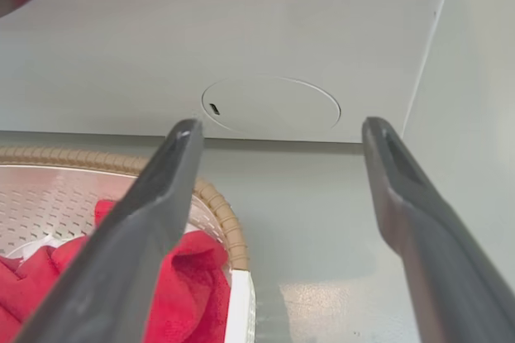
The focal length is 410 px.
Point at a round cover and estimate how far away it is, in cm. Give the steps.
Location: (270, 108)
Edge pixels: (200, 105), (340, 109)
Apparent size = sqrt((340 - 200)^2 + (109 - 105)^2) = 140 px
True size: about 11.2 cm
Distance from the camera = focal length * true size / apparent size = 410 * 11.2 / 140 = 32.8 cm
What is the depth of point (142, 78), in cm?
29.6
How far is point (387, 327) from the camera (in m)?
0.307
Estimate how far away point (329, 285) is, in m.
0.326
